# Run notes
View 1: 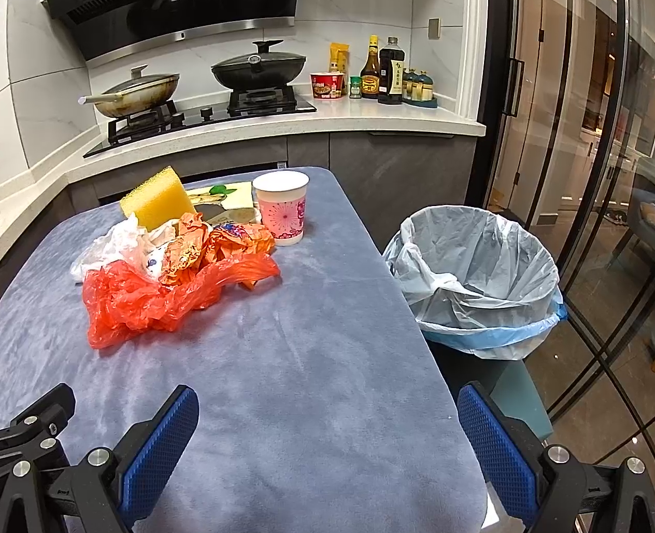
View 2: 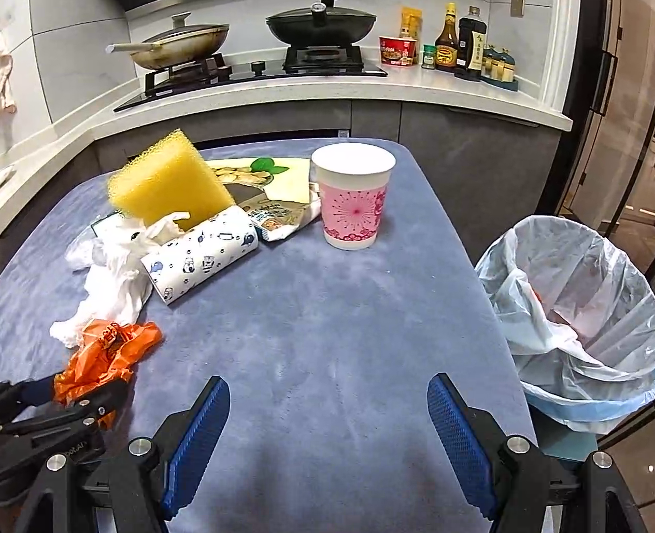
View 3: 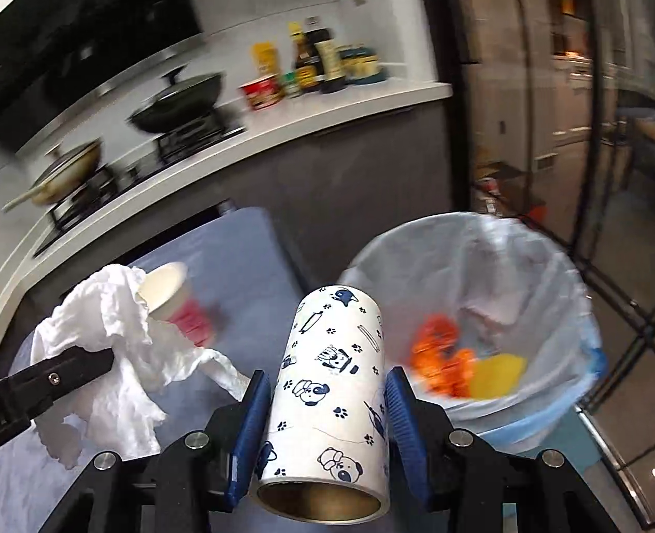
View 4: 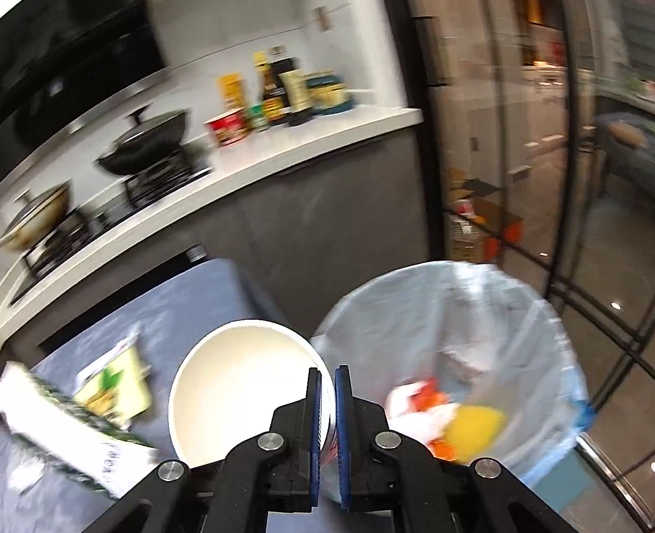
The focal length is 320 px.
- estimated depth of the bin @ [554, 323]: 23.9 cm
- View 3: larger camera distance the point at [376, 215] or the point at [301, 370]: the point at [376, 215]
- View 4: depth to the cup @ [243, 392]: 12.6 cm
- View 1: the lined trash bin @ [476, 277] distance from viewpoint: 55.5 cm
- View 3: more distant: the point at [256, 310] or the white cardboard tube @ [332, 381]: the point at [256, 310]
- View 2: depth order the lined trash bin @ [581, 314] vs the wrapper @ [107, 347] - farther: the lined trash bin
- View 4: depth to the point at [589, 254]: 52.6 cm
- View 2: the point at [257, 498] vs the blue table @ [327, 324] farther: the blue table @ [327, 324]
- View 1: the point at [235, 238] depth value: 34.4 cm
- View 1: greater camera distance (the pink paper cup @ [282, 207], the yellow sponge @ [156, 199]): the pink paper cup
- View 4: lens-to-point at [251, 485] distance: 5.8 cm
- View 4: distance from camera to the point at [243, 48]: 99.2 cm
